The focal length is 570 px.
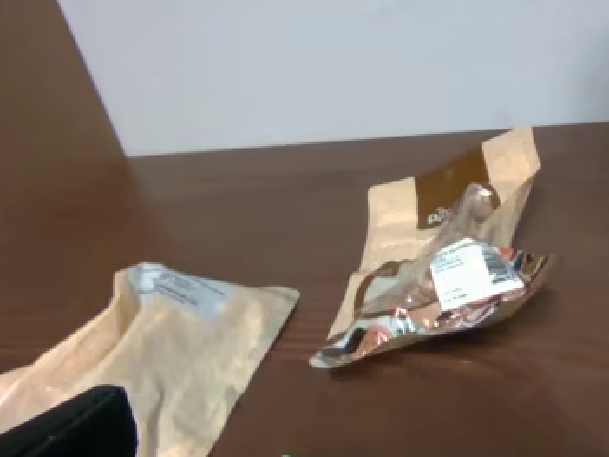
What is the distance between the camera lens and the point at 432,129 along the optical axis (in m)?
0.624

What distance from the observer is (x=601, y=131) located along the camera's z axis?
1.746 ft

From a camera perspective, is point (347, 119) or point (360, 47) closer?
point (360, 47)

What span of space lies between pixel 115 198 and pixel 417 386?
471 mm

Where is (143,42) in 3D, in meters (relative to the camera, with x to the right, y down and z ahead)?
(-0.184, -0.217, 0.693)

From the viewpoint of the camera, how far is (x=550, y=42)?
0.529 metres

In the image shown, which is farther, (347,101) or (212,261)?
(347,101)

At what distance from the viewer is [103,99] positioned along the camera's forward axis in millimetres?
757

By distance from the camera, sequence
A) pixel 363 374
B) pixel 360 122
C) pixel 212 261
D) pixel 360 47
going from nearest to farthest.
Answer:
pixel 363 374 → pixel 212 261 → pixel 360 47 → pixel 360 122

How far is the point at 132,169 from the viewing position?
756 millimetres

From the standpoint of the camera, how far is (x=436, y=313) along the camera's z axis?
1.049ft

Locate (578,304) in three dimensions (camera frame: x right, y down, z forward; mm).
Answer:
(176, 49, 339)

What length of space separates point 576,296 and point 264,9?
44.8 centimetres

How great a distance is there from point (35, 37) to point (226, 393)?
505 mm

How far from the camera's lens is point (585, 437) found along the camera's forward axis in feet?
0.862

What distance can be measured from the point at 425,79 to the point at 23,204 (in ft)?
1.486

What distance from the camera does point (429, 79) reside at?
59.4cm

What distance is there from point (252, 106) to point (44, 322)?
1.078 feet

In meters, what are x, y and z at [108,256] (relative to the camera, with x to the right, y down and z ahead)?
(-0.179, 0.026, 0.564)

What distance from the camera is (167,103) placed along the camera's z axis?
72.8 cm

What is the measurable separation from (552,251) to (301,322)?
0.190m

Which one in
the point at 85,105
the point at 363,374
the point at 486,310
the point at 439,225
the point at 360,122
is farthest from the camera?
the point at 85,105
